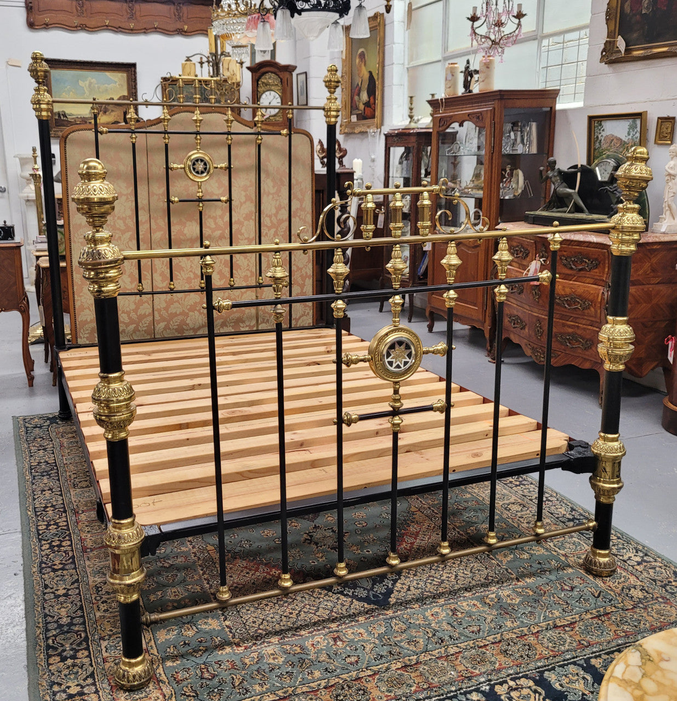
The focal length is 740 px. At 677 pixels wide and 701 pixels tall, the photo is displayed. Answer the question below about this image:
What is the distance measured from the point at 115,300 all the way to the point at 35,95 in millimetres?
2336

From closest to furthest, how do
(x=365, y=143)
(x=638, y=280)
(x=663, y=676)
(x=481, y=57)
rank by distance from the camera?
(x=663, y=676) < (x=638, y=280) < (x=481, y=57) < (x=365, y=143)

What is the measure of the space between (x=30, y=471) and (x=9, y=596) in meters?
1.09

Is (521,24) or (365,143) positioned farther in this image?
(365,143)

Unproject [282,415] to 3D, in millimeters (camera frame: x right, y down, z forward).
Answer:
(-151, 175, 1992)

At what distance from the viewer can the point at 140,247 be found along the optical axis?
396cm

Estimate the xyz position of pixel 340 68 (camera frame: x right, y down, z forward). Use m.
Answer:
(0.02, -3.29, 8.60)

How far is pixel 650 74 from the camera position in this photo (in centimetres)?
441

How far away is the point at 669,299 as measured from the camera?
4145mm

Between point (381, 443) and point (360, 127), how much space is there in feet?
20.2

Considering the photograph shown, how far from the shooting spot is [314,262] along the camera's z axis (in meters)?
4.28

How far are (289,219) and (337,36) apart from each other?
2.17 meters

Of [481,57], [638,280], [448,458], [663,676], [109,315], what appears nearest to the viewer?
[663,676]

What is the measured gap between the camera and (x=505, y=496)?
3.13m

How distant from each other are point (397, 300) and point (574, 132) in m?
3.67

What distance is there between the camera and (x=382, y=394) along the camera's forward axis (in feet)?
9.91

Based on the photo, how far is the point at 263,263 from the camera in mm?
4289

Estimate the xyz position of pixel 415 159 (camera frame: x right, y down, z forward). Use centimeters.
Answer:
(68, -168, 647)

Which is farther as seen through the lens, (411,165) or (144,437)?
(411,165)

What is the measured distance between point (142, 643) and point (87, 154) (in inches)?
105

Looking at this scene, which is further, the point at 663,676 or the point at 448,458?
the point at 448,458

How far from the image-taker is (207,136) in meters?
3.99

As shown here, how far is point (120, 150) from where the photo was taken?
384 cm
